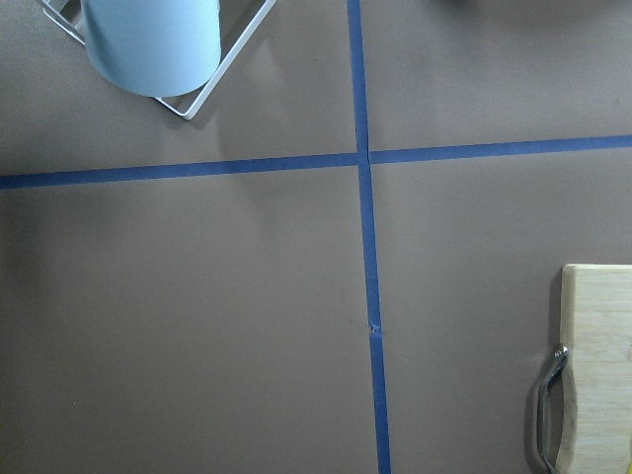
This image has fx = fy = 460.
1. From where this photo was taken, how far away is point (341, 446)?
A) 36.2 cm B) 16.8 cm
A
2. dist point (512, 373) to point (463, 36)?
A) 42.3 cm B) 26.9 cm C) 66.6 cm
B
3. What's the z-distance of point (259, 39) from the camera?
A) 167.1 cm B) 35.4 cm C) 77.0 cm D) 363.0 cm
B
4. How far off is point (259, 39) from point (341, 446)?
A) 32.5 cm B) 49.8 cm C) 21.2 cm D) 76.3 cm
A
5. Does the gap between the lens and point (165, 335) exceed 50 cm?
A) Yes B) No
B
